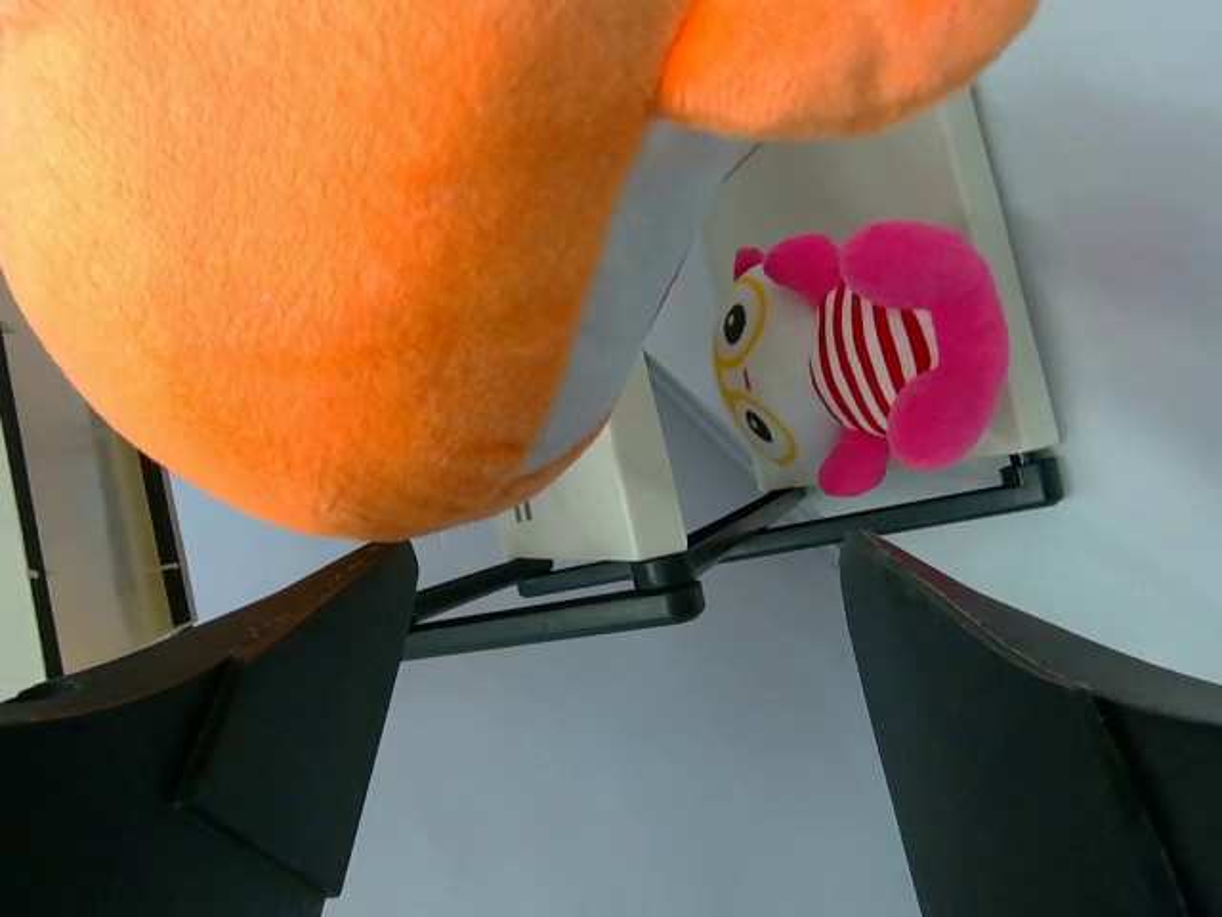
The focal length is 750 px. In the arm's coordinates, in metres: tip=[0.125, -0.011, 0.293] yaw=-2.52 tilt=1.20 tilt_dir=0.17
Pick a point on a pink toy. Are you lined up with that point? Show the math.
Pink toy: pixel (909, 354)
Where the gripper would land if it went straight down: right of the image
Gap right in the image ~ -0.128 m
Gap up in the image ~ -0.021 m
Image right, in the arm's axes = (cos(yaw), sin(yaw)) = (cos(-2.52), sin(-2.52)) = (-0.813, -0.582)
Image up, in the arm's axes = (-sin(yaw), cos(yaw)) = (0.582, -0.813)
Move = gap right * image right + gap up * image up = -0.128 * (-0.813, -0.582) + (-0.021) * (0.582, -0.813) = (0.092, 0.092) m
New position = tip + move = (0.125, -0.011) + (0.092, 0.092) = (0.217, 0.081) m
Distance to move = sqrt(0.092**2 + 0.092**2) = 0.130 m
Lined up (within 0.02 m)? 0.130 >= 0.02, so no
